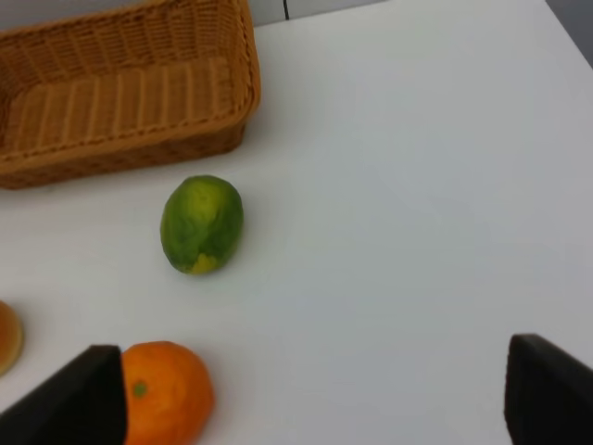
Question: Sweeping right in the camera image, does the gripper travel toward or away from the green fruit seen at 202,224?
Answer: Away from.

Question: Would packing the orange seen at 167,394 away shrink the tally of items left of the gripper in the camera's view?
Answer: Yes.

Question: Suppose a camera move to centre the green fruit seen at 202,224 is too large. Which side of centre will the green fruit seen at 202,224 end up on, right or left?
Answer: Right.

